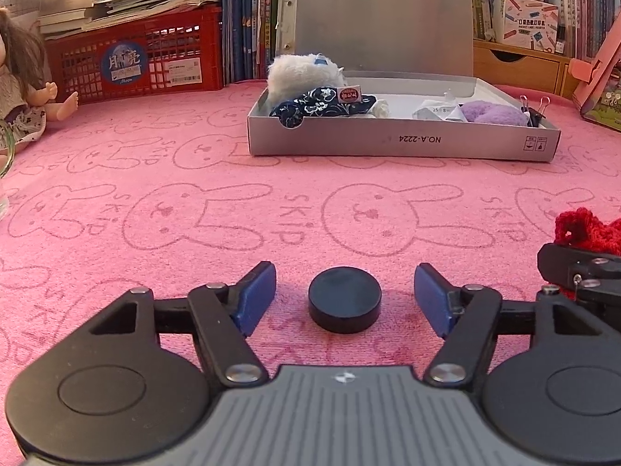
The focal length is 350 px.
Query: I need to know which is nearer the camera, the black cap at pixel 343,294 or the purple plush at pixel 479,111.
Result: the black cap
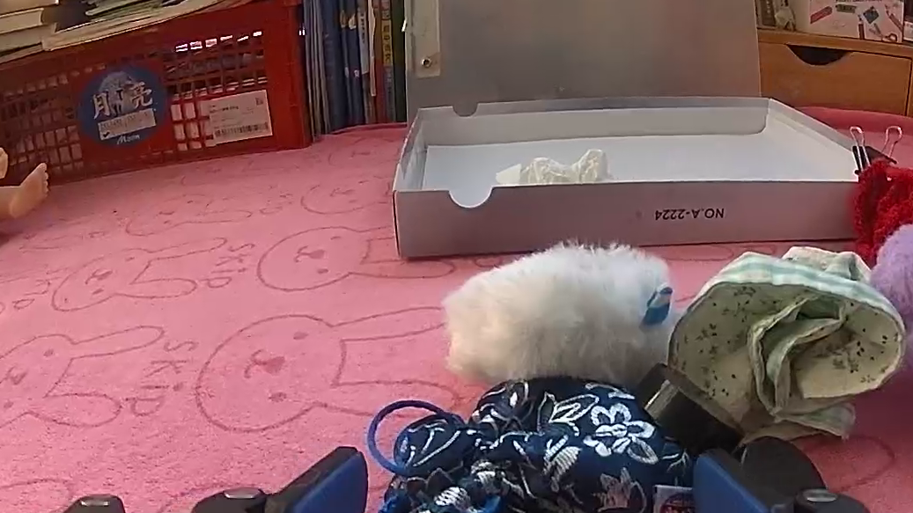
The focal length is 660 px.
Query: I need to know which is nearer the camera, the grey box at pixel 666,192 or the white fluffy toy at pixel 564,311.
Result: the white fluffy toy
